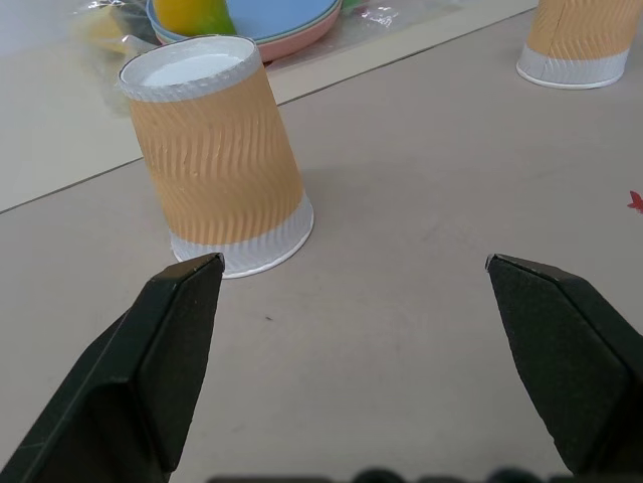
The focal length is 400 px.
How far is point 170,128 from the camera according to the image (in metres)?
0.15

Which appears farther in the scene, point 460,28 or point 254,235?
point 460,28

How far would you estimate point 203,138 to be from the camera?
155 mm

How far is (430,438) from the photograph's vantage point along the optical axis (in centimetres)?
12.2

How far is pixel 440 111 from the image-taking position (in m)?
0.28

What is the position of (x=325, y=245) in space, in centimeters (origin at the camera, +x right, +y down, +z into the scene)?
(0.2, 0.1, 19.5)

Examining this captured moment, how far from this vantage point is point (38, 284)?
7.80 inches

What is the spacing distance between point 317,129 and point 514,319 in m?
0.22

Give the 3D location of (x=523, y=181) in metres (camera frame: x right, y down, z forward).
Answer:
(0.110, -0.034, 0.215)

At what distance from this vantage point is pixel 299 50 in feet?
1.24

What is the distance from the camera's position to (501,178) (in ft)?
0.72

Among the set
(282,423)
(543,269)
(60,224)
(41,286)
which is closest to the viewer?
(543,269)

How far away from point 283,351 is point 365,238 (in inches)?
2.79

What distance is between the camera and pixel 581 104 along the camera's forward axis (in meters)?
0.26

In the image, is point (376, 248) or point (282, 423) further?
point (376, 248)

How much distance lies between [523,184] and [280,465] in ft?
0.60

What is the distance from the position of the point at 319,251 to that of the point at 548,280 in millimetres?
123

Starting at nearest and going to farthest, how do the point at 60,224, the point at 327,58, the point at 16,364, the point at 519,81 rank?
the point at 16,364, the point at 60,224, the point at 519,81, the point at 327,58

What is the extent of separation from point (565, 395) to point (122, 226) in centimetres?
22.3

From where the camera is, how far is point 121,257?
0.20 m

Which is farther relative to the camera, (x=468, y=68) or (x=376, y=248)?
(x=468, y=68)

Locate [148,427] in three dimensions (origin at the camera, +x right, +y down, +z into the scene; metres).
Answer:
(-0.027, 0.029, 0.062)

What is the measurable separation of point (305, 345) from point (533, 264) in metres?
0.09
